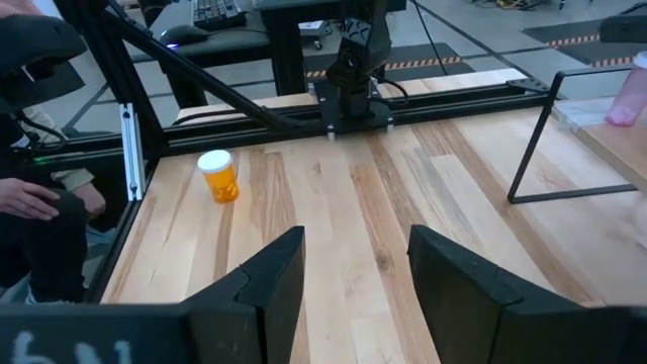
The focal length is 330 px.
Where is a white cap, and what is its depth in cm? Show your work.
Location: (214, 161)
Opposite edges: (198, 161), (230, 161)
Span in pixels = 230 − 198 = 32 px
Real span ≈ 4.6 cm
Depth = focal length × real span ÷ span in pixels = 330 × 4.6 ÷ 32 = 47.4 cm
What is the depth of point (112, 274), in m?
0.396
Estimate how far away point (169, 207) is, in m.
0.480
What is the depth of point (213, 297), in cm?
6.0
